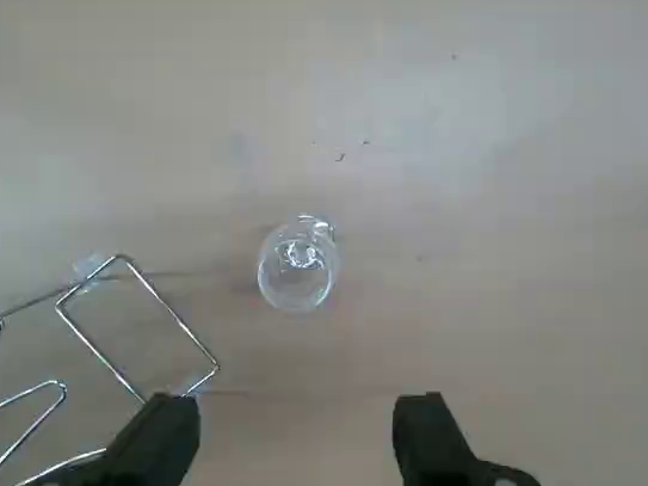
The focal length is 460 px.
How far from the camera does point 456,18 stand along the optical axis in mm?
529

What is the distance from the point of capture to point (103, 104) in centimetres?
55.2

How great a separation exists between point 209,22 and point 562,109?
0.424 meters

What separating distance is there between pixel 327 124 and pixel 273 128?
0.064m

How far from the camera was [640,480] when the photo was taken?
24.90 inches

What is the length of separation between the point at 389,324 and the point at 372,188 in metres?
0.177

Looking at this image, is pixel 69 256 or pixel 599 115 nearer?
pixel 599 115

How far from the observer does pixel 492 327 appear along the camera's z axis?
594 mm

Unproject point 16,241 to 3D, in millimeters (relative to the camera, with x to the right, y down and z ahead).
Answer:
(-388, -1, 582)

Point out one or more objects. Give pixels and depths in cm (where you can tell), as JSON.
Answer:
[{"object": "wire cup holder", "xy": [170, 313]}, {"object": "goblet", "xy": [297, 262], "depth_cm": 58.0}, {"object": "table", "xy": [517, 145], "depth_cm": 55.1}]

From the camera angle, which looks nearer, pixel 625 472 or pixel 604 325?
pixel 604 325

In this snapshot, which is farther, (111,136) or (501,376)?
(501,376)

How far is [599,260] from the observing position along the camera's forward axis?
0.575 metres

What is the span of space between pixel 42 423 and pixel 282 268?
0.399m

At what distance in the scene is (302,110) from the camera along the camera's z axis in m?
0.551

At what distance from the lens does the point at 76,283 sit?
1.937 ft

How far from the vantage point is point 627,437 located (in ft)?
2.035

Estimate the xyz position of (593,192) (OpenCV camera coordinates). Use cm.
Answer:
(33.0, -6.1, 56.0)
